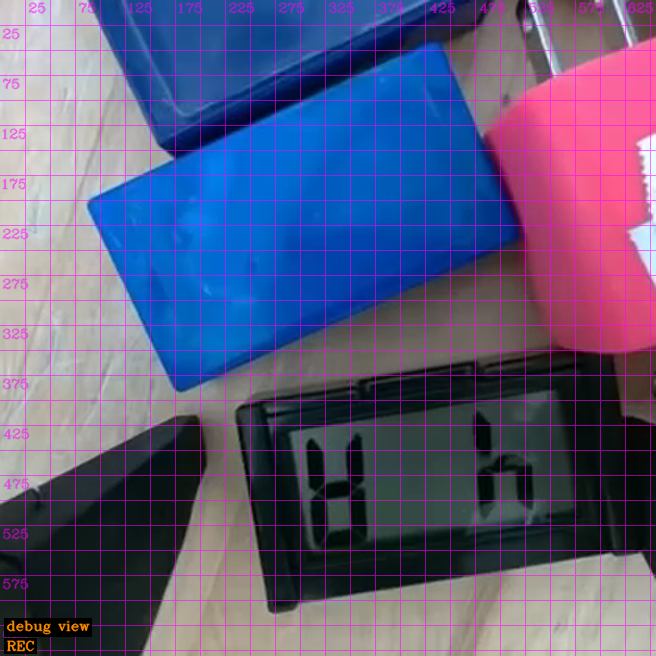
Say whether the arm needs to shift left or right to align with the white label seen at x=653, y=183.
right

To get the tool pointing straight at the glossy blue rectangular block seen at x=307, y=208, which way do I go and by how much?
left by 1.6 centimeters, up by 4.3 centimeters

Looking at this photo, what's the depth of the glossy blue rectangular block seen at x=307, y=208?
about 8.8 centimeters

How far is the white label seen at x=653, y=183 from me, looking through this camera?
about 7.1 centimeters

